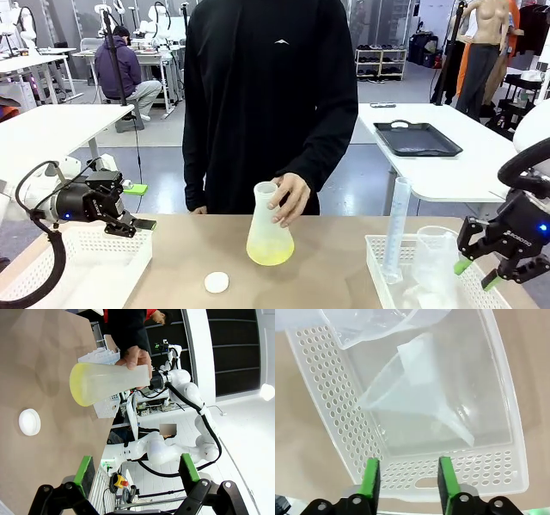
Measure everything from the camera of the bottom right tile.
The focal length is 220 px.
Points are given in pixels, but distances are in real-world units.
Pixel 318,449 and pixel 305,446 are thirty-eight millimetres apart.
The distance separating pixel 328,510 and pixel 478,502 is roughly seventy-four millimetres.
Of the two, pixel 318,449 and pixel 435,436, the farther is pixel 318,449.
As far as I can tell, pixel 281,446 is four hundred fifty-seven millimetres from the camera.
